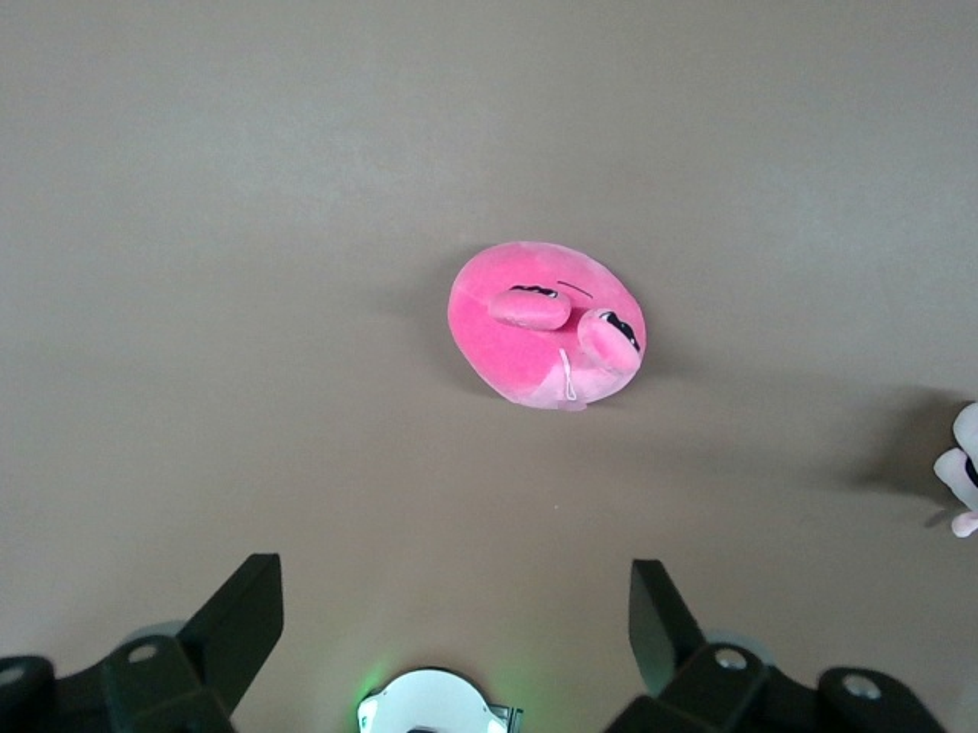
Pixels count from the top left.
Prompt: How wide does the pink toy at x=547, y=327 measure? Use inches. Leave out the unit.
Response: 7.0

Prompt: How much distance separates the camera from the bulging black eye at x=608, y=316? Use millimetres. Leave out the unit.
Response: 460

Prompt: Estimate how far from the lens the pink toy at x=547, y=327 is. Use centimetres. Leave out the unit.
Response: 44.8

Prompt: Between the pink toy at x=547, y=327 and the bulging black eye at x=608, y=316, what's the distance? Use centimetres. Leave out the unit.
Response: 5.1

